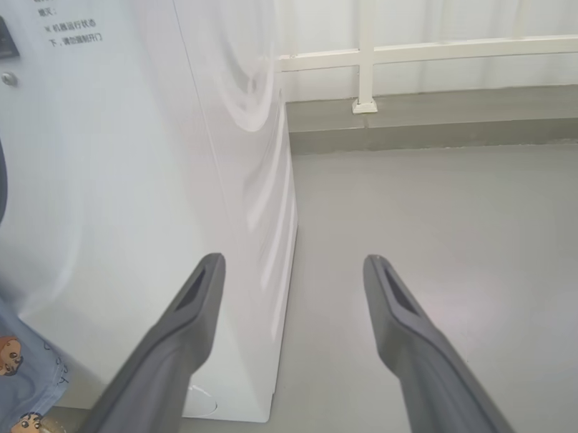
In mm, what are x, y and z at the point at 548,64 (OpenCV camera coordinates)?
(790, -464, 1081)

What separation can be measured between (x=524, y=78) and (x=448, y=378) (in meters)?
1.349

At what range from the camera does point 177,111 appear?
21.0 centimetres

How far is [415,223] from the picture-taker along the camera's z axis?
2.482ft

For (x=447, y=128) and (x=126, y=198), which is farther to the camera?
(x=447, y=128)

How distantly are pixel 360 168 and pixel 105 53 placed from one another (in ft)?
2.806

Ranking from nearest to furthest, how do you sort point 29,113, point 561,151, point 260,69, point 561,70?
1. point 29,113
2. point 260,69
3. point 561,151
4. point 561,70

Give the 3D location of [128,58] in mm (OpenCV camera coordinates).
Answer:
(-81, -80, 179)

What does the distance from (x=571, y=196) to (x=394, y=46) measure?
608mm

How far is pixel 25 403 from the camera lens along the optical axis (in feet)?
1.118

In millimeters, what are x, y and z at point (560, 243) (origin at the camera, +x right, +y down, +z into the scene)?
(511, 50, 655)

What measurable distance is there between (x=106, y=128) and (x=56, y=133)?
0.174 feet

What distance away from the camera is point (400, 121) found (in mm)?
1035

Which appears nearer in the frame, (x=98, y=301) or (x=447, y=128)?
(x=98, y=301)

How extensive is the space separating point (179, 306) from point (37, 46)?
176 millimetres

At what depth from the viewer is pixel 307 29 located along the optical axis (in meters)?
1.040

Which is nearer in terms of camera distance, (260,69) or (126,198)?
(126,198)

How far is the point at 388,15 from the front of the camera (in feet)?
3.281

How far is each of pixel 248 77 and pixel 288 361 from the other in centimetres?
39.7

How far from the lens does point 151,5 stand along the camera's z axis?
0.183 m

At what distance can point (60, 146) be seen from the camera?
0.234 metres

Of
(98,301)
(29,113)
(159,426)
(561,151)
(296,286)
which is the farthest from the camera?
(561,151)

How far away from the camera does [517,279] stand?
1.958ft
